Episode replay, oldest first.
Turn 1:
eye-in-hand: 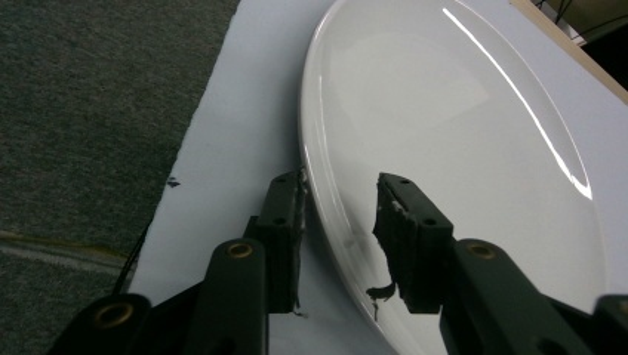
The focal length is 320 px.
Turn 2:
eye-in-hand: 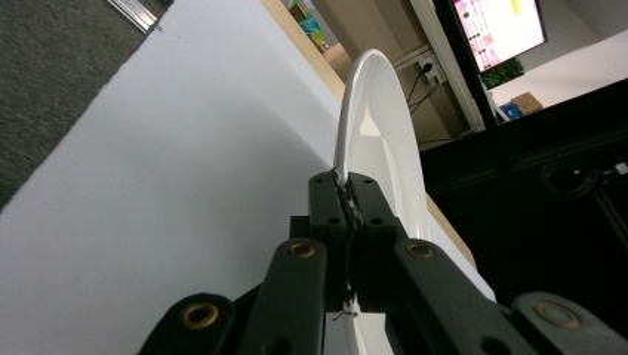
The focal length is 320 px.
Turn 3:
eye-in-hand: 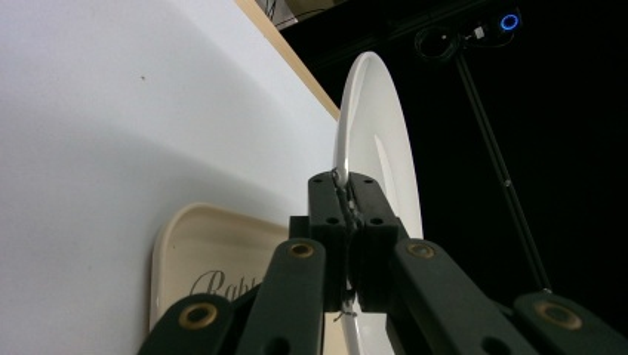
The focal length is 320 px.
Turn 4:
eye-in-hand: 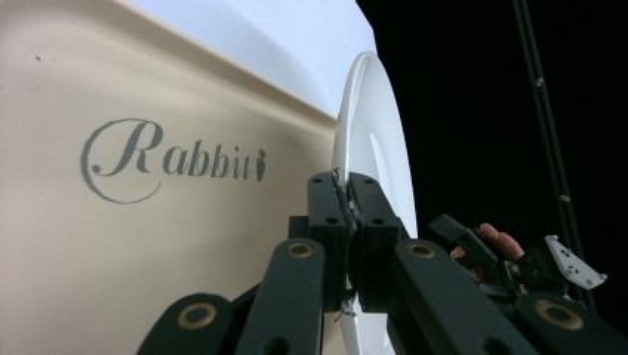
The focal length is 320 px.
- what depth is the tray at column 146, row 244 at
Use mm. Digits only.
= 122
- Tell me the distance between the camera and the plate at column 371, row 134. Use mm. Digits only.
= 243
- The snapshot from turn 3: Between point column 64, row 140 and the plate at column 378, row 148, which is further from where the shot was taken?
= plate at column 378, row 148
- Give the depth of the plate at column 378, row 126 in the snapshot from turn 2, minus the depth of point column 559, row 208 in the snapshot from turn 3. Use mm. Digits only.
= -1203
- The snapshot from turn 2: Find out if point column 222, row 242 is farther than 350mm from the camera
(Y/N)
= N.
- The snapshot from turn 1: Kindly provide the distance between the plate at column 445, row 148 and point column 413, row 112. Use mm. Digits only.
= 25
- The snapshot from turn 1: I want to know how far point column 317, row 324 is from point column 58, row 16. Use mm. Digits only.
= 788
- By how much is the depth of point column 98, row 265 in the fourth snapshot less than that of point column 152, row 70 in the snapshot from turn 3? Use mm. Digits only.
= 97
